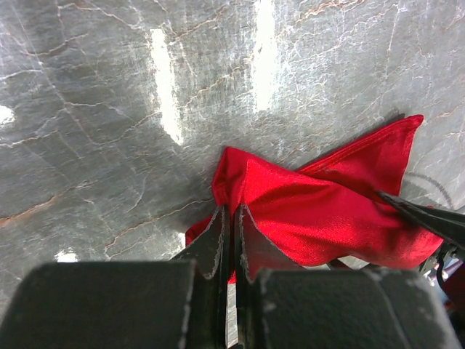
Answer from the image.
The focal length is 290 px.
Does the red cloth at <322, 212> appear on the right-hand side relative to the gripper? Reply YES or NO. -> YES.
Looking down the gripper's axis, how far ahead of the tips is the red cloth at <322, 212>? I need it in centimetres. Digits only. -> 2.0
